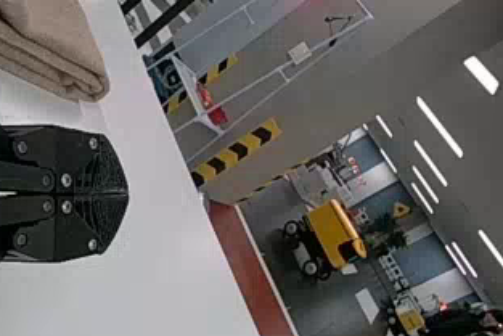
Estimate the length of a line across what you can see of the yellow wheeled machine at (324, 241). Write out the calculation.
True span ≈ 70.0 cm
Opposite edges: (310, 213), (338, 267)
Apparent span = sqrt((338 - 310)^2 + (267 - 213)^2) = 61 px
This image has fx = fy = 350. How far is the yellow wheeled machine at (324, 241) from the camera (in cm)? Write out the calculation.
Distance = focal length * true span / apparent span = 350 * 70.0 / 61 = 401.6 cm
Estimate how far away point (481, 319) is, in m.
4.62
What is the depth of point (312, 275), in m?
4.07
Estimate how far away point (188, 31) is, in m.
2.78
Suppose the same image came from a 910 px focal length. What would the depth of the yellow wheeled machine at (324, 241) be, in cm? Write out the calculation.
Distance = focal length * true span / apparent span = 910 * 70.0 / 61 = 1044.3 cm
